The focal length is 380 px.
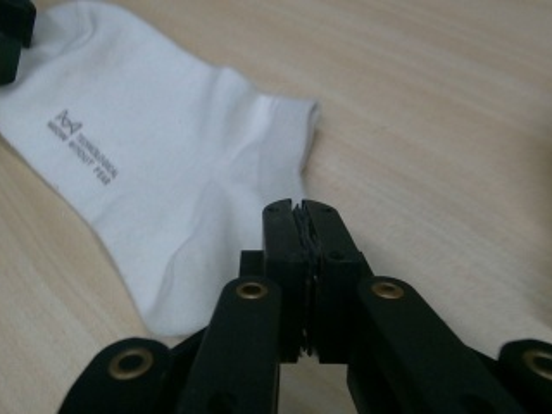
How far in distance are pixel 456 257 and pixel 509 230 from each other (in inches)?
0.77

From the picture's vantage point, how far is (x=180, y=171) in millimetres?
140

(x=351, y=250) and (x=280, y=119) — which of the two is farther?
(x=280, y=119)

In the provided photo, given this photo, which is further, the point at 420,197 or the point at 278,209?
the point at 420,197

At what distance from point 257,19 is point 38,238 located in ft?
0.437

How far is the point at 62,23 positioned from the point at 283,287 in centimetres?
18.1

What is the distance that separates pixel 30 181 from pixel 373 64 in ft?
0.483

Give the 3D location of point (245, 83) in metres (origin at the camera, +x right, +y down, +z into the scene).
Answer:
(-0.012, -0.051, 0.154)

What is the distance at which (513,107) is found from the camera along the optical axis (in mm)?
139

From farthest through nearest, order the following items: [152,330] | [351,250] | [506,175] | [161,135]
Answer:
[161,135] > [506,175] > [152,330] > [351,250]

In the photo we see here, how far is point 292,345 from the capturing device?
7.6 centimetres

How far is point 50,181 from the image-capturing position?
5.70 inches

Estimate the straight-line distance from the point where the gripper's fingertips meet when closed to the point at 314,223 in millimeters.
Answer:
29

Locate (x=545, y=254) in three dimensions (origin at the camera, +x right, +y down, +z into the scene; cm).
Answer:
(8.1, 1.4, 11.4)

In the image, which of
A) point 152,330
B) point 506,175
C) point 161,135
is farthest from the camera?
point 161,135

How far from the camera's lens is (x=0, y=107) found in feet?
0.517

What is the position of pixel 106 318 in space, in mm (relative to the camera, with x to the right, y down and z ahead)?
(-55, 36, 119)

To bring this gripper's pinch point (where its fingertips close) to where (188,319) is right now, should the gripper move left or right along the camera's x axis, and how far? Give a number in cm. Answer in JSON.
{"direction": "left", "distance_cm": 2.7}

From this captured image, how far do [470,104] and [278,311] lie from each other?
0.120m

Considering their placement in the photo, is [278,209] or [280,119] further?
[280,119]

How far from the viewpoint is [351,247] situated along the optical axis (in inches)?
2.93

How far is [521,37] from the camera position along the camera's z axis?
154 mm

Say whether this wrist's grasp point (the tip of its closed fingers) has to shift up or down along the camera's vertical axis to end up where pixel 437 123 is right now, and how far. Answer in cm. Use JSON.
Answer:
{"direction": "up", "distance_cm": 3.7}

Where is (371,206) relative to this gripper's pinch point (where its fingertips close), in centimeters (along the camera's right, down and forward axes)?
(2.7, -0.7, 1.4)

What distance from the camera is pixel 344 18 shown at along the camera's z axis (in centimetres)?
16.9

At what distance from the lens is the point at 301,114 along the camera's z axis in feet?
0.450

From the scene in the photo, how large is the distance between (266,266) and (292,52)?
11.9 cm
